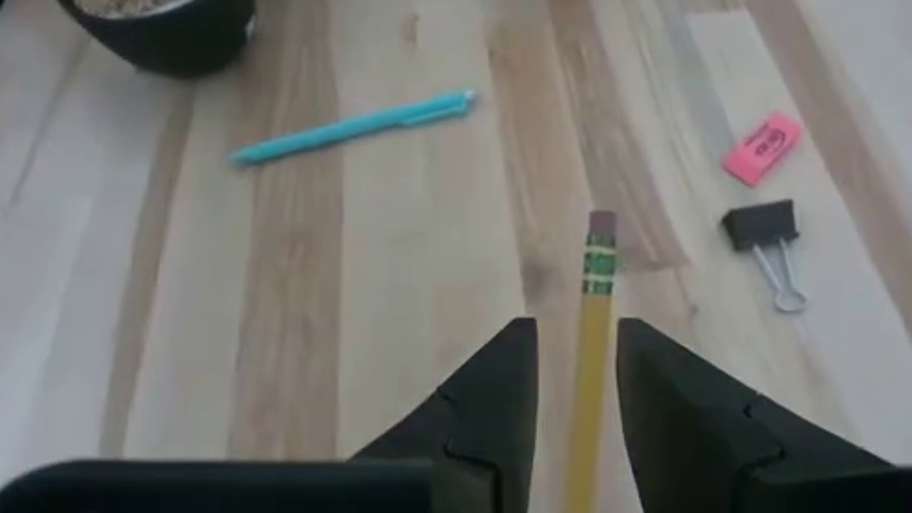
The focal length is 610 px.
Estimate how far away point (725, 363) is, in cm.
27.2
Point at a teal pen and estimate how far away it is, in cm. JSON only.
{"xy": [446, 105], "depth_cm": 34.9}
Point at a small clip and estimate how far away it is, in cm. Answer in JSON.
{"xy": [760, 225], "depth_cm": 30.0}
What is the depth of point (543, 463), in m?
0.249
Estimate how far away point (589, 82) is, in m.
0.365
